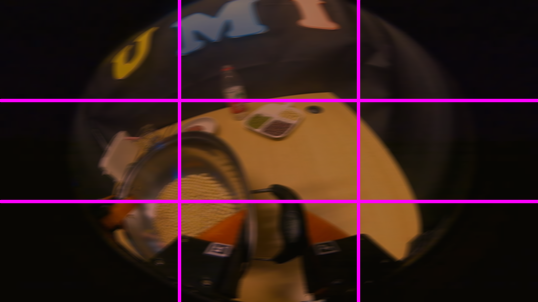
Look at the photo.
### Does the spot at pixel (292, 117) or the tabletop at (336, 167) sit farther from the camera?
spot at pixel (292, 117)

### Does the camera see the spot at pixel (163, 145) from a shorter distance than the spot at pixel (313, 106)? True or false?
true

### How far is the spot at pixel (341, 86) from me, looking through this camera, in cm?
45.8

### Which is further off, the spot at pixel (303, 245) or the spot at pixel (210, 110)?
spot at pixel (210, 110)

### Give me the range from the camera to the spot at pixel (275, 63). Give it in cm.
39.2

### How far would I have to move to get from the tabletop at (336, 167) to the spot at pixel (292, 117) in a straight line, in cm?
22.0

